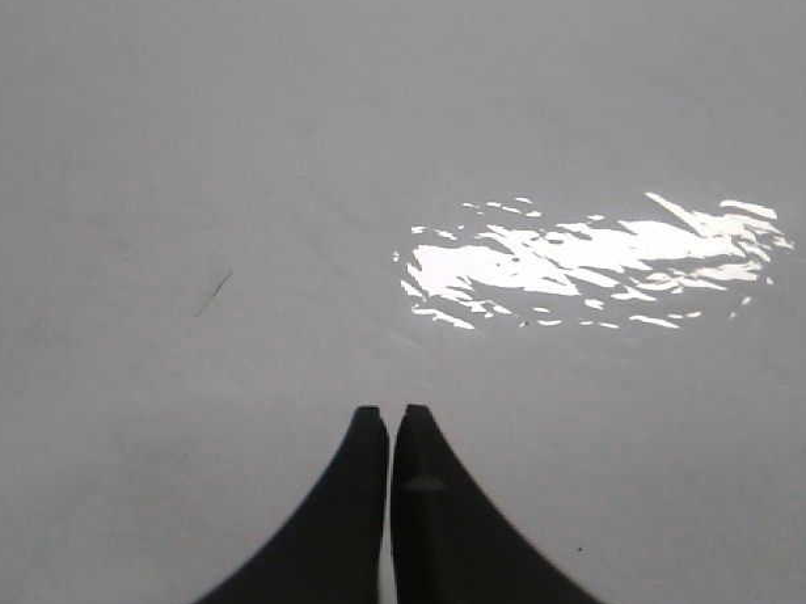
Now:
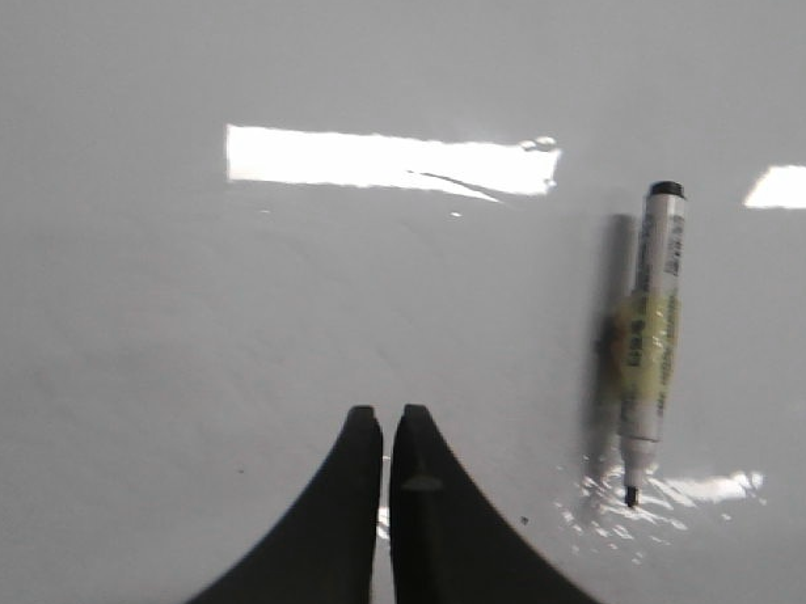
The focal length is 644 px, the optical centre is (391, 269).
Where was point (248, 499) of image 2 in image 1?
[557, 354]
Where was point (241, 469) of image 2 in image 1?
[543, 323]
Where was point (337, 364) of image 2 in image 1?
[630, 216]
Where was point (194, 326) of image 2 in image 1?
[469, 191]
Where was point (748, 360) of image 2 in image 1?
out of view
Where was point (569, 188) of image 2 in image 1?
out of view
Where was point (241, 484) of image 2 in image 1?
[546, 338]
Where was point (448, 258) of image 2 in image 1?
[738, 102]
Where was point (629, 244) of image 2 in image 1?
out of view
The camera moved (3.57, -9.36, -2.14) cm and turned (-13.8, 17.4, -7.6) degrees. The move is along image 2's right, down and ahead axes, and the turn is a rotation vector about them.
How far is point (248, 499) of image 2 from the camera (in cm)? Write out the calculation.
Match in image 1: (557, 354)
Lens distortion: small
Corrected for the turn = (557, 354) rotated by (13.8, -17.4, 7.6) degrees = (355, 205)
Parallax in y = 205 - 499 = -294 px
Pixels from centre = 205 - 269 = -64 px
Depth = (focal length * move down - pixels from centre * move ahead) / parallax = (644 * (-9.36) - (-64) * (-2.14)) / (-294) = (-6027.84 - 136.96) / (-294) = -6164.8 / (-294) = 21.0 cm
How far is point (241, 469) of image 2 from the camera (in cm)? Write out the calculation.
Match in image 1: (543, 323)
Lens distortion: small
Corrected for the turn = (543, 323) rotated by (13.8, -17.4, 7.6) degrees = (347, 173)
Parallax in y = 173 - 469 = -296 px
Pixels from centre = 173 - 269 = -96 px
Depth = (focal length * move down - pixels from centre * move ahead) / parallax = (644 * (-9.36) - (-96) * (-2.14)) / (-296) = (-6027.84 - 205.44) / (-296) = -6233.28 / (-296) = 21.1 cm
